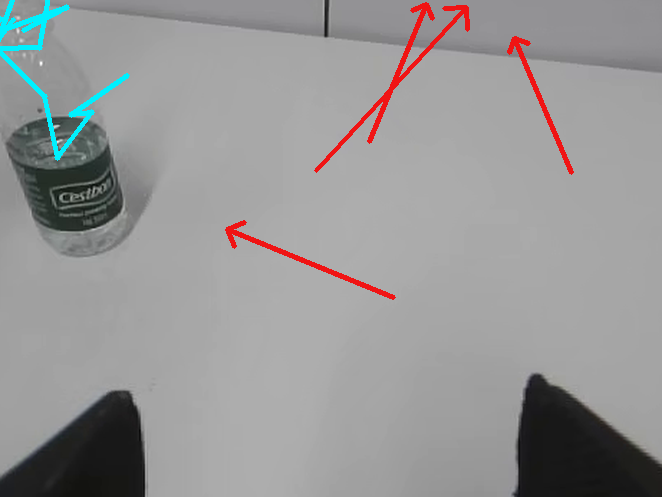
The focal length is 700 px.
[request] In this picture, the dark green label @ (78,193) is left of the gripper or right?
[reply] left
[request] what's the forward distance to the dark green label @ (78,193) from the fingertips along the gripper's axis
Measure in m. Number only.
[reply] 0.344
